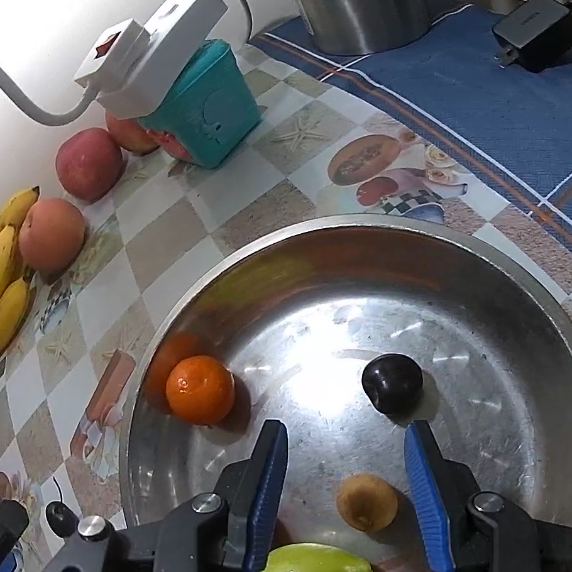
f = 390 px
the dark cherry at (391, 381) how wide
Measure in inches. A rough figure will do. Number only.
1

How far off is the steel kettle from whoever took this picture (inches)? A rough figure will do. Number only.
10

